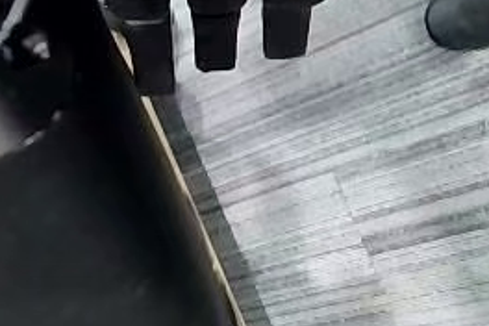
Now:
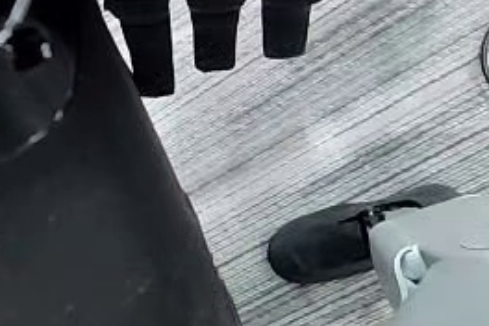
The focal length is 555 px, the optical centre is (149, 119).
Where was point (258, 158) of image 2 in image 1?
out of view
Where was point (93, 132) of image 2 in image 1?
on the gripper
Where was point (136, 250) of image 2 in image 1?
on the gripper
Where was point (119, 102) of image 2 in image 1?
on the gripper
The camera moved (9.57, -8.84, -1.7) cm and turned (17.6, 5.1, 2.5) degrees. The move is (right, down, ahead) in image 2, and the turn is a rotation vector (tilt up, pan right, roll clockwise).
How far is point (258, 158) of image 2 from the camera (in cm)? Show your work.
Same point in image 1: out of view, so can't triangulate
Estimated depth ≈ 61.5 cm
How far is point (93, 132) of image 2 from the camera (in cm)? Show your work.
Same point in image 1: it moves with the camera, so can't triangulate
Estimated depth ≈ 7.6 cm
